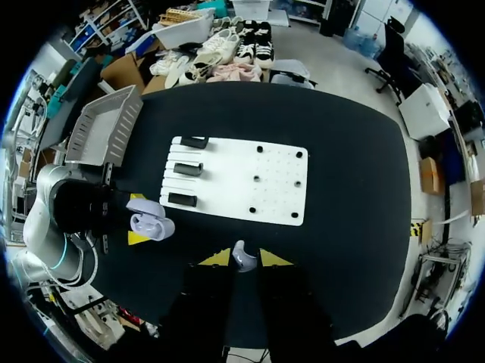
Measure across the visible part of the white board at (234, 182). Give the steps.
Real size ~ 15.7 cm
Edge pixels: (230, 217), (239, 140)
Size in pixels = sqrt((239 - 230)**2 + (217 - 140)**2) = 78 px
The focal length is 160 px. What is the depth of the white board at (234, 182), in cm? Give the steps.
Depth = focal length * real size / size in pixels = 160 * 15.7 / 78 = 32.2 cm
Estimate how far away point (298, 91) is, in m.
0.341
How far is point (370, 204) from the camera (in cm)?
29.3
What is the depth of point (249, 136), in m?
0.328
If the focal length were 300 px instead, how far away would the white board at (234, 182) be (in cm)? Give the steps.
Depth = focal length * real size / size in pixels = 300 * 15.7 / 78 = 60.4 cm
